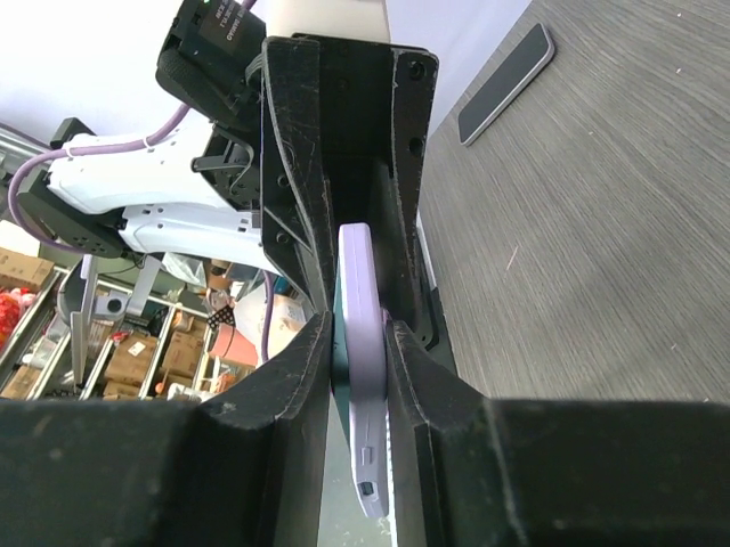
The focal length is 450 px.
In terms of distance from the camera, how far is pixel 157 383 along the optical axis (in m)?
3.699

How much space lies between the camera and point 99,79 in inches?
25.40

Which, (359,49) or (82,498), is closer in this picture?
(82,498)

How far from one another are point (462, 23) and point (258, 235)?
416 mm

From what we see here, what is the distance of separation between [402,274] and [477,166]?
1.254 ft

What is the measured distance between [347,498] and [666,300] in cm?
39.5

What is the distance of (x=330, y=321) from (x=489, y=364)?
28.8cm

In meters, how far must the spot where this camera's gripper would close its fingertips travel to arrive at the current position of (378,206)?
0.078

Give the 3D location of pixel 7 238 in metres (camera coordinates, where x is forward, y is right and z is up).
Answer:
(3.709, -3.016, 0.288)

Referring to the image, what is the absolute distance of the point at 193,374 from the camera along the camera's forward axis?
12.622 feet

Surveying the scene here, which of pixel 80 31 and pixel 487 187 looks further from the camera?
pixel 80 31

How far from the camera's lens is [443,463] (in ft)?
0.148

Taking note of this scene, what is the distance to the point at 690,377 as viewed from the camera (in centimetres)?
24.7

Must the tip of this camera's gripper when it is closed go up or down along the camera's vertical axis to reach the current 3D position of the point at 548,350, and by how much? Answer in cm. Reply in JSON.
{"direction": "down", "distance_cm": 4.1}

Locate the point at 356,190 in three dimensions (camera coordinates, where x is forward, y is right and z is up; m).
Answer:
(0.219, -0.005, 0.040)

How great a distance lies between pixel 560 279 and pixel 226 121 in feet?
0.894

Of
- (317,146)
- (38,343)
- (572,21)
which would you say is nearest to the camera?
(317,146)

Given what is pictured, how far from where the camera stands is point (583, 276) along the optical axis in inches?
13.20

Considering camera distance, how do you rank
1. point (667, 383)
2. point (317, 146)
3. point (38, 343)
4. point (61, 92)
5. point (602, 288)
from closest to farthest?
point (317, 146), point (667, 383), point (602, 288), point (61, 92), point (38, 343)

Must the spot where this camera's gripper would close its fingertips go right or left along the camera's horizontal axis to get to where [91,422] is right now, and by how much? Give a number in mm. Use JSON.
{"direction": "left", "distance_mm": 17}

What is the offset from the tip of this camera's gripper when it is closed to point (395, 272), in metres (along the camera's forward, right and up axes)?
(0.036, 0.015, 0.018)

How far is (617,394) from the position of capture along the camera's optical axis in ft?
0.916

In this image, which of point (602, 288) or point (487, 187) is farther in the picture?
point (487, 187)

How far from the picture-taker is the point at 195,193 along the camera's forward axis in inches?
14.45

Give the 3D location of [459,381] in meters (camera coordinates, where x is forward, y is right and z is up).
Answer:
(0.089, 0.018, -0.022)

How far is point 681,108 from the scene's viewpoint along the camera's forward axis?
1.023 ft

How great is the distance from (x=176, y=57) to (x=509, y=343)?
31.7 centimetres
